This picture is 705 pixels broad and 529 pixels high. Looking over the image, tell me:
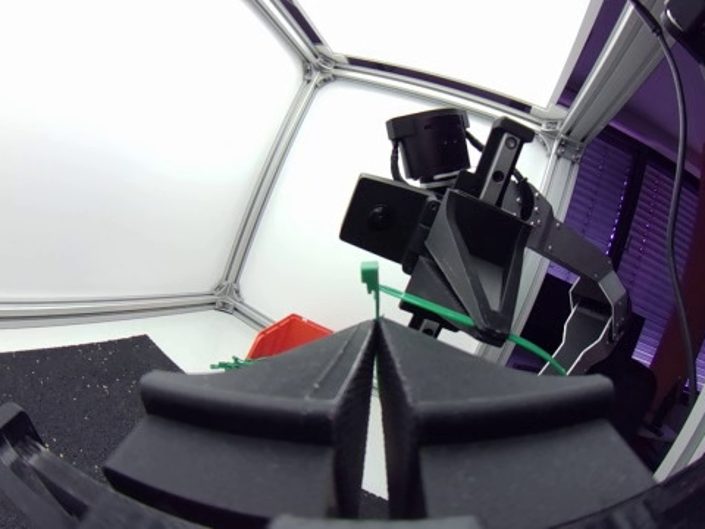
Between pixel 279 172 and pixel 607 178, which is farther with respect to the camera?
pixel 607 178

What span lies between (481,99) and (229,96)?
62.0cm

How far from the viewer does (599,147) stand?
2.08m

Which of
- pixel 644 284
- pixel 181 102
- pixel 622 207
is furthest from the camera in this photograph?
pixel 622 207

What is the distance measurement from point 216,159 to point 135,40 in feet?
1.23

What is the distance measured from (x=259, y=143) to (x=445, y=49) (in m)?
0.54

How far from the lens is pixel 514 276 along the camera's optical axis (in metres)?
0.13

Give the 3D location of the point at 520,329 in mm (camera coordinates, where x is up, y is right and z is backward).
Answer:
(-156, 380, -682)

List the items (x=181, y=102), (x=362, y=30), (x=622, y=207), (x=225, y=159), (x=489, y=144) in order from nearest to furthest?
(x=489, y=144), (x=181, y=102), (x=362, y=30), (x=225, y=159), (x=622, y=207)

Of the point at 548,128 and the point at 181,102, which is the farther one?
the point at 548,128

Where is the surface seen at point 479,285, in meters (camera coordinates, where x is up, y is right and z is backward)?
(-0.008, 0.046, -0.115)

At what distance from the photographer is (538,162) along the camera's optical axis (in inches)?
27.51

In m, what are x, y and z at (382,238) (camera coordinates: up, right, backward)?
(0.016, 0.018, -0.204)

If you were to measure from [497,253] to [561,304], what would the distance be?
174.7 centimetres

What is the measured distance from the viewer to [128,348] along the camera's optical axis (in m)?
0.50

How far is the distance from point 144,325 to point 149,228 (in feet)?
0.70

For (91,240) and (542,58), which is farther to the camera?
(91,240)

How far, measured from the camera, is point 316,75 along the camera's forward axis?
855mm

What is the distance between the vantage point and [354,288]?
2.782 ft

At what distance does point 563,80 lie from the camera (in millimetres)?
480

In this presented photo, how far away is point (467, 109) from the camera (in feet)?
2.45

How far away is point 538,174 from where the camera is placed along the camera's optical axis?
699mm

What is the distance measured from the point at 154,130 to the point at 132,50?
17.6cm
